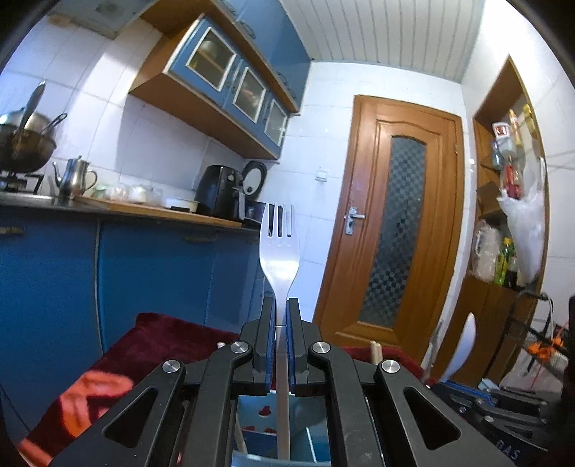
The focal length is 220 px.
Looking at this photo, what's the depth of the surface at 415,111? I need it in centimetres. 117.8
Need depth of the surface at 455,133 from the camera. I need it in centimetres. 107.4
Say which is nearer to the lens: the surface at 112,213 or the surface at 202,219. surface at 112,213
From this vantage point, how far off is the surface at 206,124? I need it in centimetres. 104.9
